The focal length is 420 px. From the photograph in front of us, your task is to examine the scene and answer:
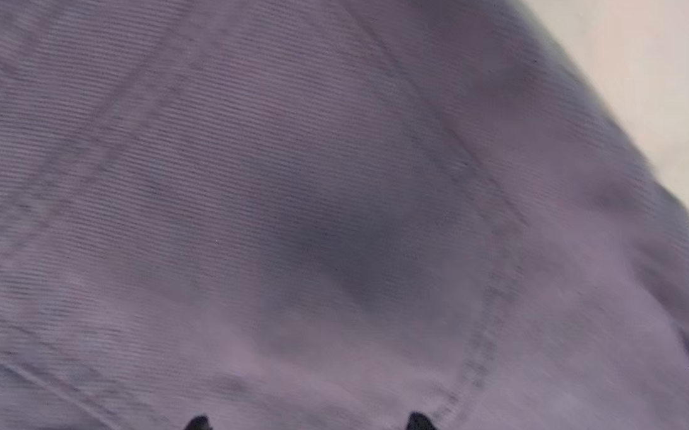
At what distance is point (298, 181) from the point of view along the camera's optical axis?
13.0 centimetres

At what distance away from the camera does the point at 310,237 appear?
0.135m

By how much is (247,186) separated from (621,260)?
0.130 metres

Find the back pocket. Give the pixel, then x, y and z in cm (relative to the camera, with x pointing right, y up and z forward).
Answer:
[272,202], at (-2.3, 0.4, 12.9)

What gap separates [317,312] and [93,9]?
0.346ft

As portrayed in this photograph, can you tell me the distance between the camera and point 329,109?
0.420 feet

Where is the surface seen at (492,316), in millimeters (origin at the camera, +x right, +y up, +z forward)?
(49, -31, 151)

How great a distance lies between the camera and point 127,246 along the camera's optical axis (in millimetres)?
122

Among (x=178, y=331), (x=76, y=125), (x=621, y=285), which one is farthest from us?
(x=621, y=285)

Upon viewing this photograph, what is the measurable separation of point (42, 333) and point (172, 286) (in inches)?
1.58

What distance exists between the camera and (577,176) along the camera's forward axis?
0.481ft

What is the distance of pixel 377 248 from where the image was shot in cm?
14.1

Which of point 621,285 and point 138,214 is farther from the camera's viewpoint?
point 621,285

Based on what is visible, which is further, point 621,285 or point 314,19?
point 621,285

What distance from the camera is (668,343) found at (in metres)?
0.165

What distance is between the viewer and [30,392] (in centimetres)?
12.7

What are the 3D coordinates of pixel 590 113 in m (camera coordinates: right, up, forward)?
(0.079, 0.032, 0.142)

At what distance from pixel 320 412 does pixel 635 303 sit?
115 mm
